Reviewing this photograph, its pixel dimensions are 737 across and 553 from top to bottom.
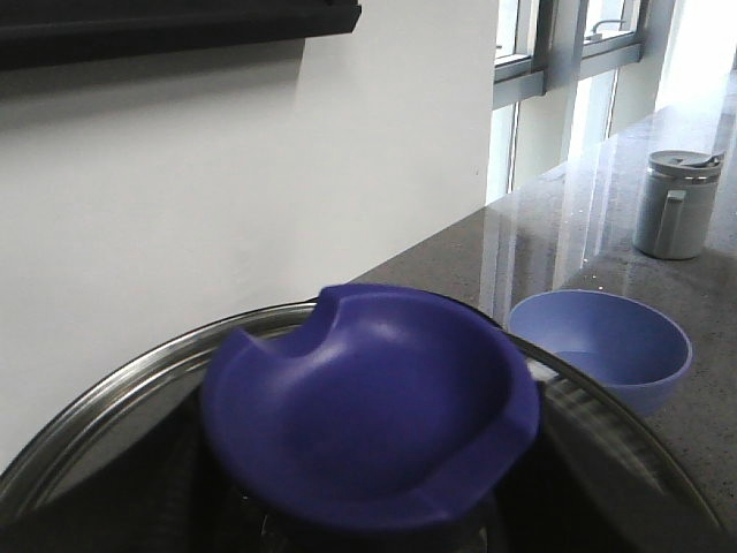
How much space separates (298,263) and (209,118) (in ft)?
0.64

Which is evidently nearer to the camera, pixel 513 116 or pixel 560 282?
pixel 560 282

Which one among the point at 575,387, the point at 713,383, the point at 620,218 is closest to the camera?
the point at 575,387

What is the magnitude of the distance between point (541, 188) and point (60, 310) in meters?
0.78

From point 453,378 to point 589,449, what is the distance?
0.091ft

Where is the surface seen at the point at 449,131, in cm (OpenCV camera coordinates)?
(11.1, -16.7, 78.1)

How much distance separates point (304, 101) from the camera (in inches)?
22.51

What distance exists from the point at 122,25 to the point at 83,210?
144 mm

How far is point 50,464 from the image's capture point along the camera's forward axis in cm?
15.7

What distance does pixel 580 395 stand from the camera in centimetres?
18.4

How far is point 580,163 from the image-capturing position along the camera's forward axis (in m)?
1.11

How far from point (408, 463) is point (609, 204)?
3.018 ft

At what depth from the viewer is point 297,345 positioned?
107 millimetres

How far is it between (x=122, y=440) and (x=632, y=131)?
1.36 meters

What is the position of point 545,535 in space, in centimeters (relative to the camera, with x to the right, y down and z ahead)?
(2.4, 3.9, 7.8)

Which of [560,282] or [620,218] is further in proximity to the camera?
[620,218]

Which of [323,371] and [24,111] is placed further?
[24,111]

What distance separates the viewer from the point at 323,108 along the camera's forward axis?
23.34 inches

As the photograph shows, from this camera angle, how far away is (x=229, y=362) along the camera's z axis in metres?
0.10

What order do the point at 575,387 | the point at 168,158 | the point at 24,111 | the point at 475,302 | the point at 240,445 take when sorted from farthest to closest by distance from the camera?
the point at 475,302 → the point at 168,158 → the point at 24,111 → the point at 575,387 → the point at 240,445

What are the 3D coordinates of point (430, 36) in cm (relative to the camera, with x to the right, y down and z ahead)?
(7.4, -26.3, 69.1)

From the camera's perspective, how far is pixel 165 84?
45.8 centimetres

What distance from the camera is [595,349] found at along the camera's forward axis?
0.55 meters
